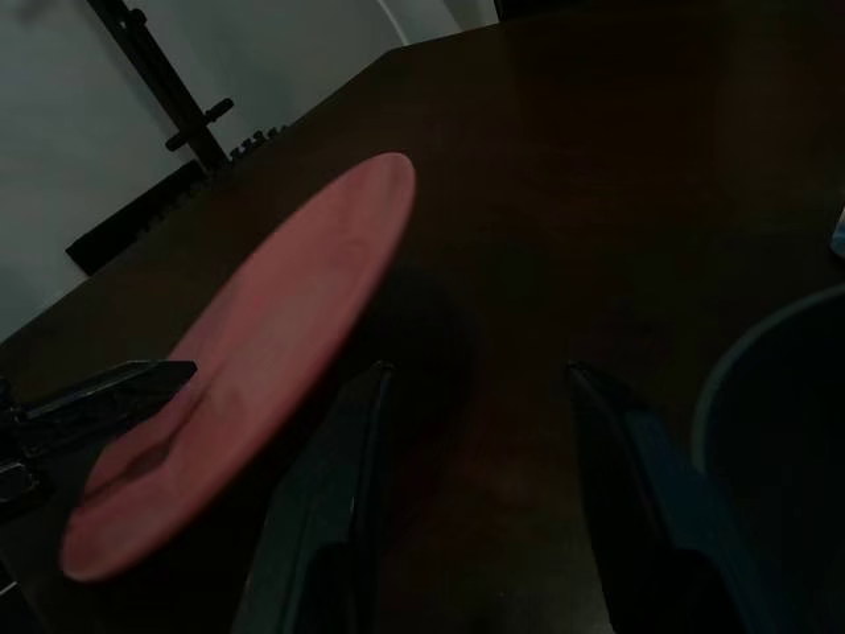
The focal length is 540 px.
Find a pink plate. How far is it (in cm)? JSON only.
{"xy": [273, 326], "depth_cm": 26.4}
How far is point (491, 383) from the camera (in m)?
0.217
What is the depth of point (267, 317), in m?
0.281
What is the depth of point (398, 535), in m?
0.182
